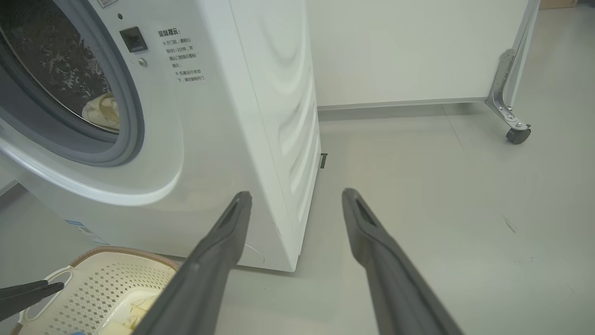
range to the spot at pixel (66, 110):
16.5 inches
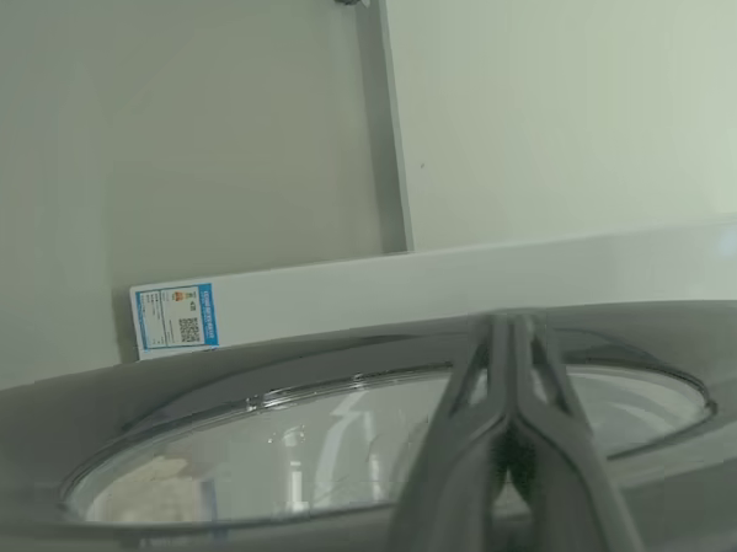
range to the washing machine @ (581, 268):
18.9 inches
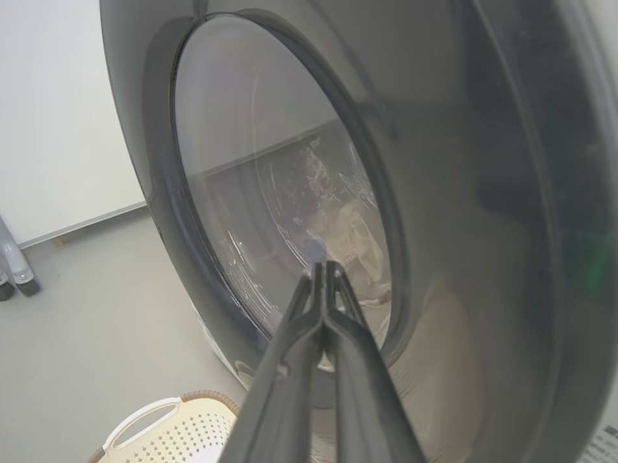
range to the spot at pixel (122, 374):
26.6 inches
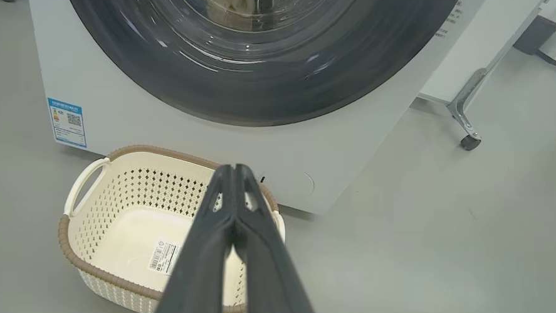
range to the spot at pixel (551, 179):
48.5 inches
